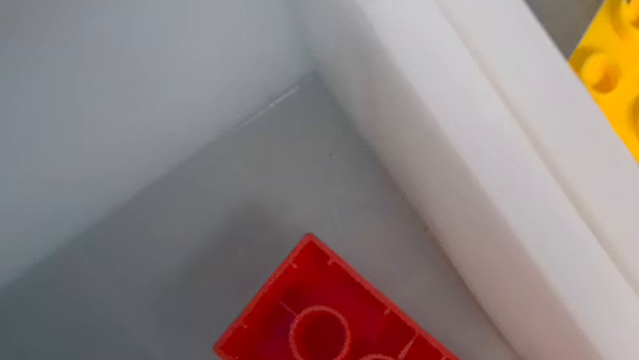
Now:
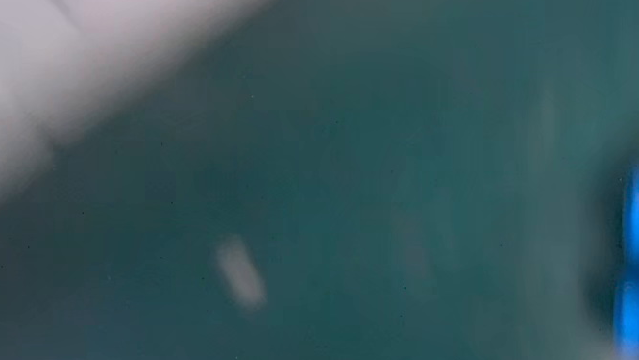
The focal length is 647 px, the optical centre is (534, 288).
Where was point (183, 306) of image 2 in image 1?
out of view
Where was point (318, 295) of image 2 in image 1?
out of view
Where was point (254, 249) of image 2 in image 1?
out of view
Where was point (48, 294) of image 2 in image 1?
out of view
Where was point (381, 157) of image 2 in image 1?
out of view
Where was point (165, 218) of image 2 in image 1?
out of view
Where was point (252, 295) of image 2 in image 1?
out of view
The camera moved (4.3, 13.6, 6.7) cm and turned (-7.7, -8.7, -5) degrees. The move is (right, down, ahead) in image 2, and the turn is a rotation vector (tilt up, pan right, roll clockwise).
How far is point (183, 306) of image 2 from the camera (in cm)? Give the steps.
Same point in image 1: out of view, so can't triangulate
Depth by eye ≈ 12.3 cm
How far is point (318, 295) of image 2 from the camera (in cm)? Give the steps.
Same point in image 1: out of view, so can't triangulate
Depth by eye ≈ 12.3 cm
